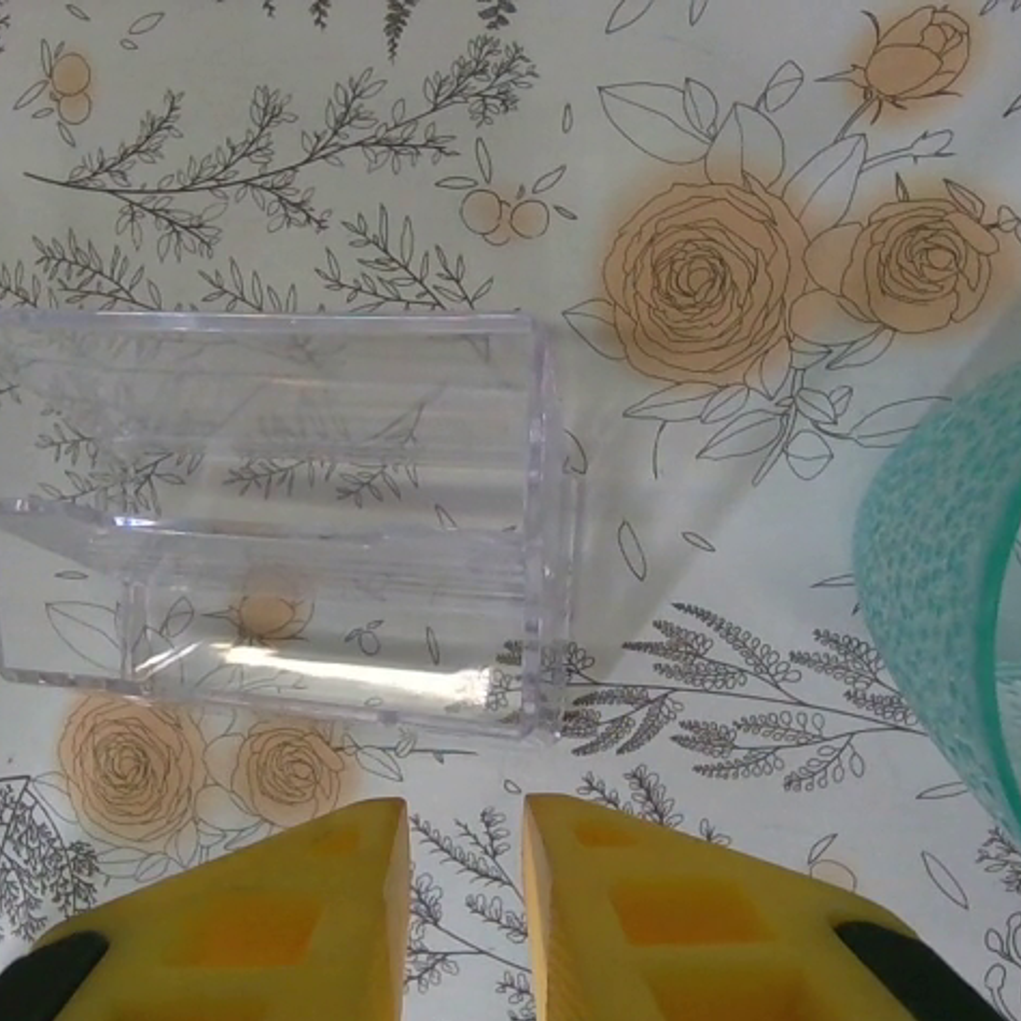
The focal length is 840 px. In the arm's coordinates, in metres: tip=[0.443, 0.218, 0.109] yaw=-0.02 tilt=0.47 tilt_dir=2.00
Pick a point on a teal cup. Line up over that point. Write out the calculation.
Teal cup: at (998, 576)
Spot straight below the gripper: (550, 671)
Error right in the image ~ 0.051 m
Error up in the image ~ 0.030 m
Image right, in the arm's axes = (cos(yaw), sin(yaw)) = (cos(-0.02), sin(-0.02)) = (1.000, -0.020)
Image up, in the arm's axes = (-sin(yaw), cos(yaw)) = (0.020, 1.000)
Move = error right * image right + error up * image up = 0.051 * (1.000, -0.020) + 0.030 * (0.020, 1.000) = (0.052, 0.029) m
Target = tip + move = (0.443, 0.218) + (0.052, 0.029) = (0.495, 0.247) m
Length of the move = sqrt(0.052**2 + 0.029**2) = 0.060 m
Lined up before moving (within 0.02 m)? 0.060 >= 0.02, so no
